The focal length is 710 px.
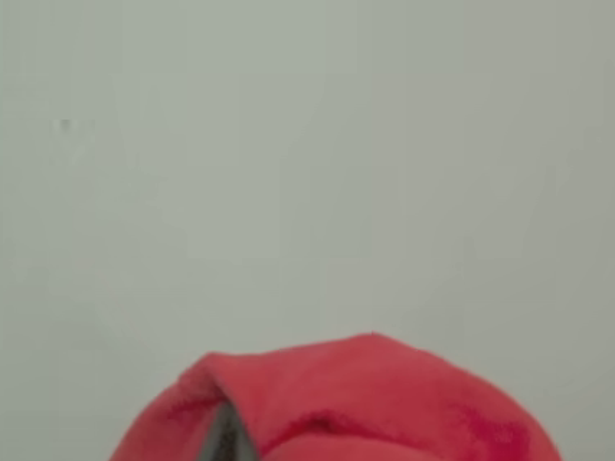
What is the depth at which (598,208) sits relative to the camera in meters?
0.599

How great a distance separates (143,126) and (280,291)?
0.517ft

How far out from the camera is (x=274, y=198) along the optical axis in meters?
0.539

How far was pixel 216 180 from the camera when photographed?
52.7cm

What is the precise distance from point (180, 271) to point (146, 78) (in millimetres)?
136

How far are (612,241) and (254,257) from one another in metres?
0.304

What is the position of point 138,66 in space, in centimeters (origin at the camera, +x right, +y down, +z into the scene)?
(-11.6, -10.9, 50.3)

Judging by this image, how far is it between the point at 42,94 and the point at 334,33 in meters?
0.205

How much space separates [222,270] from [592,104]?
314mm

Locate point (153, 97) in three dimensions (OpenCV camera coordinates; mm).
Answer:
(-108, -90, 508)

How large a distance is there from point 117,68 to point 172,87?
3.8 centimetres

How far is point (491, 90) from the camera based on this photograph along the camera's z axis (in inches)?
22.08

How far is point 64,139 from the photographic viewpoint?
499mm

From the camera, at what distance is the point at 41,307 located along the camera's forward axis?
51.4 cm

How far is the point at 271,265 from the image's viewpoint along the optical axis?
0.549 metres

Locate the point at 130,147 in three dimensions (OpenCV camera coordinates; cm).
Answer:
(-12.6, -5.7, 51.0)

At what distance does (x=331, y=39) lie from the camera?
528 millimetres

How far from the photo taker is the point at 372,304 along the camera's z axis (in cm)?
57.3
